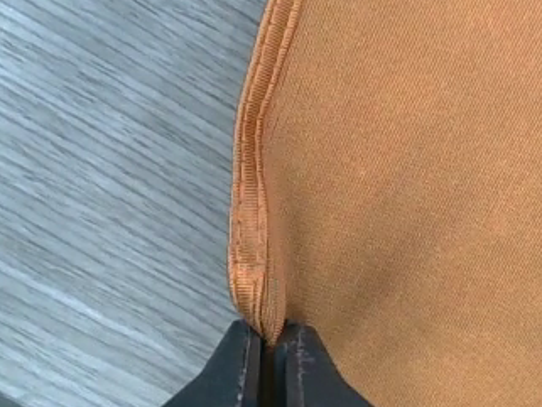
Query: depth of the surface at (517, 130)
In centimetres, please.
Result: 14.1
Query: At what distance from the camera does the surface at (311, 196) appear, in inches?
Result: 5.7
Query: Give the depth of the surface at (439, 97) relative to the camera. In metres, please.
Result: 0.140
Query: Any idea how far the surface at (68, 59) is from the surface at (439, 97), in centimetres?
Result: 7.8
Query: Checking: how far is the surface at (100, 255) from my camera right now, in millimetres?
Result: 148
